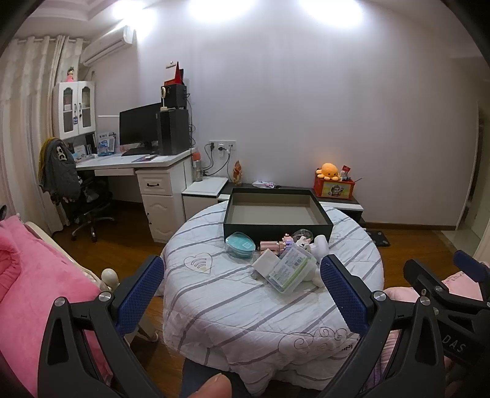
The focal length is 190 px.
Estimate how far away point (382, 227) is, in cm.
167.6
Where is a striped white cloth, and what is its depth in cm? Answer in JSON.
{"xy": [225, 319], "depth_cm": 27.2}
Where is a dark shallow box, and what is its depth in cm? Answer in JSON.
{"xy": [261, 213], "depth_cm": 60.6}
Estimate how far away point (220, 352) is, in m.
0.267
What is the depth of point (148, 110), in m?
1.443
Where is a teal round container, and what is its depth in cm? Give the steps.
Pixel: (240, 246)
Endpoints: (225, 239), (254, 250)
Size in the image = sqrt((254 - 225)^2 + (250 - 239)^2) = 31 px
Physical size ≈ 7.2 cm
Depth = focal length * physical size / size in the image = 190 * 7.2 / 31 = 44.1 cm
